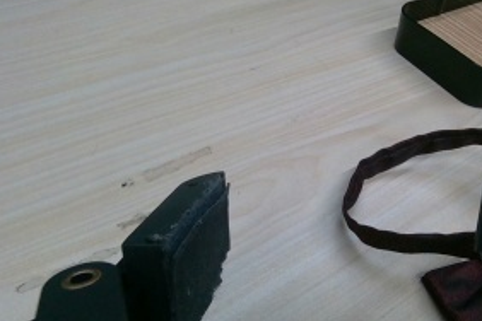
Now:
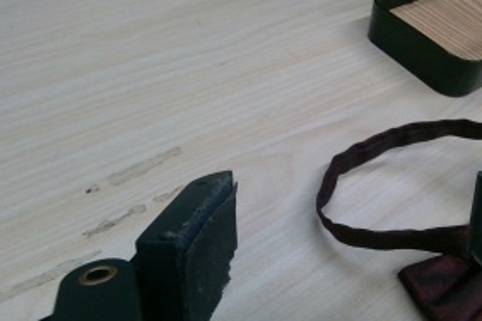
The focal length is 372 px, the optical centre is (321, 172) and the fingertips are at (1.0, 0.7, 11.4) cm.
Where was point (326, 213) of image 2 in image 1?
[352, 215]
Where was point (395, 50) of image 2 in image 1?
[422, 60]
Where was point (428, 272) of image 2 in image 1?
[452, 277]
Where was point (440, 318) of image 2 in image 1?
out of view
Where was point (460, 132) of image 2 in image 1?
out of view
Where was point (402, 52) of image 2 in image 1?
[429, 62]
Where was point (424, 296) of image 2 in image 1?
[448, 300]
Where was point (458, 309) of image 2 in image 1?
out of view
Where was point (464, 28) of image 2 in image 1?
out of view
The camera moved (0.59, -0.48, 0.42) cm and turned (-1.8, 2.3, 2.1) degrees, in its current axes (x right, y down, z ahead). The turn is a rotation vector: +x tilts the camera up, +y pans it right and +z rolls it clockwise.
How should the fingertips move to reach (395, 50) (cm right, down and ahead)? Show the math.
Same point in image 1: (422, 60)
Lens distortion: small
Corrected for the turn = (422, 60) rotated by (1.8, -2.3, -2.1) degrees = (403, 45)
Parallax in x = 403 - 395 = 8 px, too small to triangulate
Depth ≈ 26.7 cm
Right of the camera = (x - centre x) · depth / focal length = (395 - 321) · 26.7 / 372 = 5.3 cm
Down from the camera = (y - centre y) · depth / focal length = (50 - 172) · 26.7 / 372 = -8.8 cm
Offset = (right, down, depth) - fingertips = (5.3, -8.8, 26.7) - (1.0, 0.7, 11.4) = (4.3, -9.5, 15.3) cm
Would closing now pinch that exact spot? no
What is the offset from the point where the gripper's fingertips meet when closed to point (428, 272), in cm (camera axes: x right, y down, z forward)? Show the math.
Same point in image 1: (452, 277)
Lens distortion: small
Corrected for the turn = (452, 277) rotated by (1.8, -2.3, -2.1) degrees = (438, 259)
Parallax in y = 259 - 272 = -13 px
Pixels from centre = 259 - 172 = 87 px
Depth = (focal length · move down - pixels from centre · move ahead) / parallax = (372 · (-0.48) - 87 · 0.42) / (-13) = (-178.56 - 36.54) / (-13) = -215.1 / (-13) = 16.5 cm
Right of the camera = (x - centre x) · depth / focal length = (428 - 321) · 16.5 / 372 = 4.7 cm
Down from the camera = (y - centre y) · depth / focal length = (272 - 172) · 16.5 / 372 = 4.4 cm
Offset = (right, down, depth) - fingertips = (4.7, 4.4, 16.5) - (1.0, 0.7, 11.4) = (3.7, 3.7, 5.1) cm
Would closing now pinch that exact spot? no
